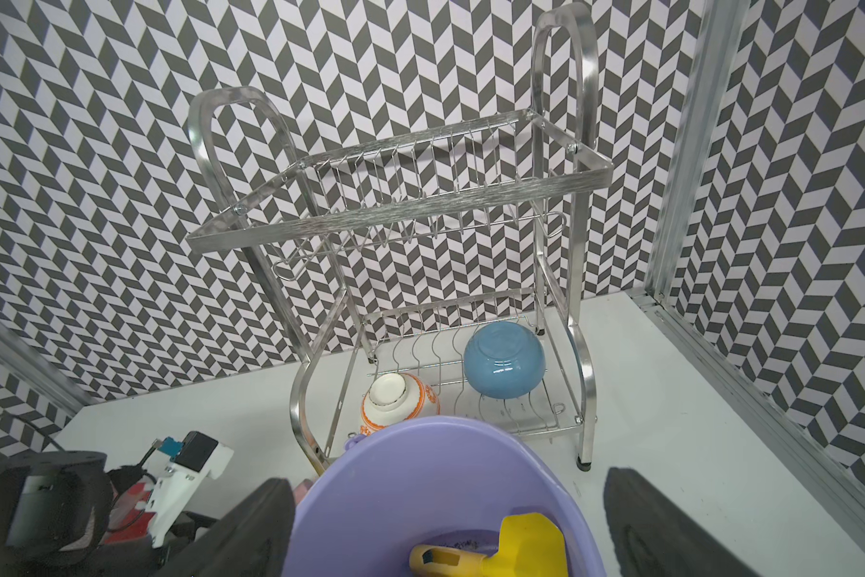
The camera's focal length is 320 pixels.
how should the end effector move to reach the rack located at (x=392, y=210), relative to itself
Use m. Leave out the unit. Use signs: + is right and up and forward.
(-0.02, +0.04, +0.14)
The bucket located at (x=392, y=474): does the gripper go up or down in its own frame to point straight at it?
down
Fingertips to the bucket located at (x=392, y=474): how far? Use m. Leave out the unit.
0.20
